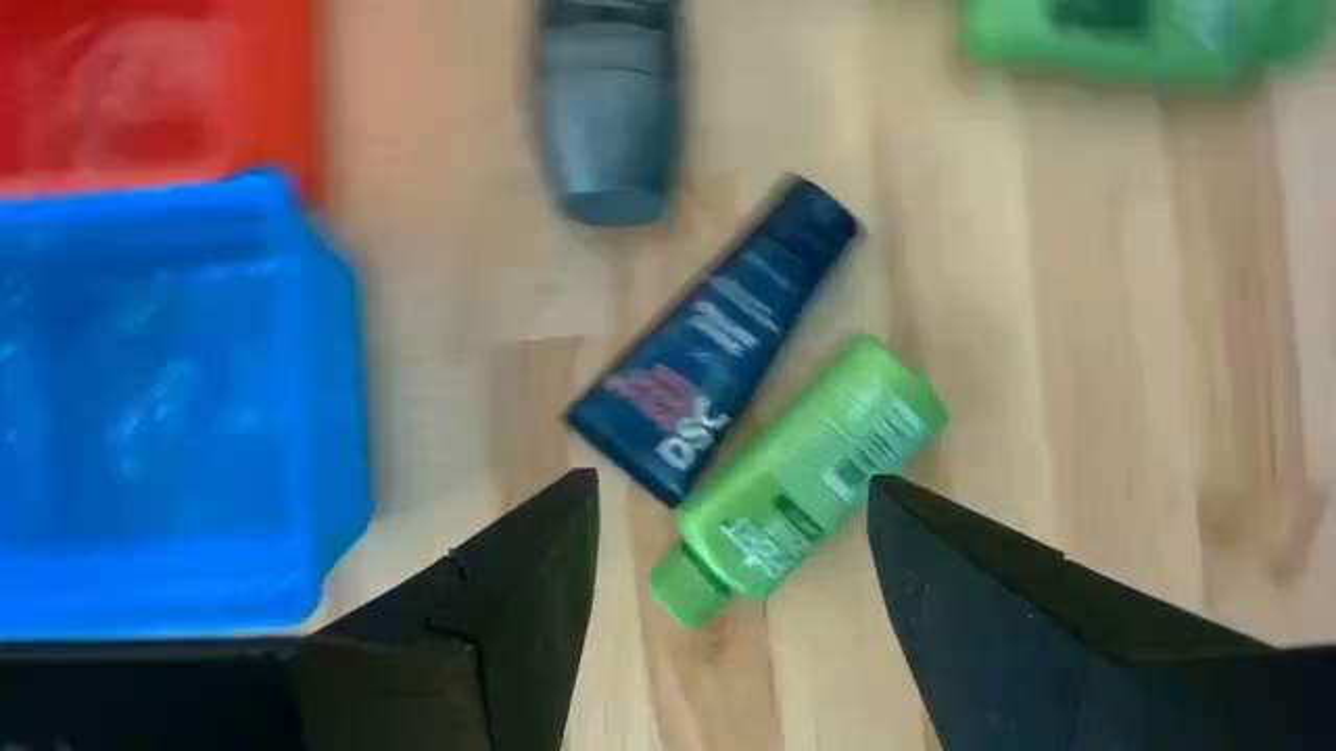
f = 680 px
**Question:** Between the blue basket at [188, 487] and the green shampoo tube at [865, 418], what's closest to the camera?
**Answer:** green shampoo tube

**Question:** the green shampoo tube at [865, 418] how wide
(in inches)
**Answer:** 1.4

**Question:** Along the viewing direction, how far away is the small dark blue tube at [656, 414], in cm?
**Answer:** 21.8

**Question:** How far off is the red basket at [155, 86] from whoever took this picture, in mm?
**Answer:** 238

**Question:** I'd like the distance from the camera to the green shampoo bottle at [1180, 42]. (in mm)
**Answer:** 201

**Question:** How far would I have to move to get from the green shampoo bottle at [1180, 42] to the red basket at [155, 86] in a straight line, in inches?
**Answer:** 13.4

